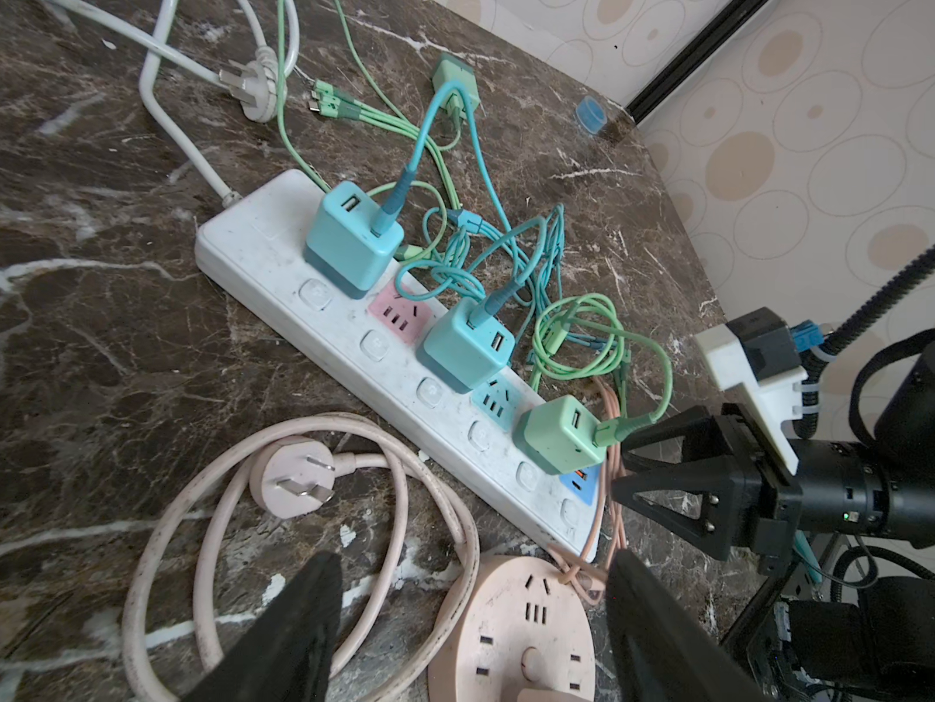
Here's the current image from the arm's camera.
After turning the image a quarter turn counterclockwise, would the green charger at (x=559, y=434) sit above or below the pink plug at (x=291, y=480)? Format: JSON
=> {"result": "above"}
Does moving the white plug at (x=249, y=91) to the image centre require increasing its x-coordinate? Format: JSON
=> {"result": "yes"}
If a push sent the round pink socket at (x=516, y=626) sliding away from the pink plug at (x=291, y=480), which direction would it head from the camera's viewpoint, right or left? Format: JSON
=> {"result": "right"}
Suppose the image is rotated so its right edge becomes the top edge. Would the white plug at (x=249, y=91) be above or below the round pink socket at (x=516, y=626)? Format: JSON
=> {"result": "below"}
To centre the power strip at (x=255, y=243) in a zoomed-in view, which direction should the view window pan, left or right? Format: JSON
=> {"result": "left"}
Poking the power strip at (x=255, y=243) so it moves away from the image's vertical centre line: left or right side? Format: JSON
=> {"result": "right"}
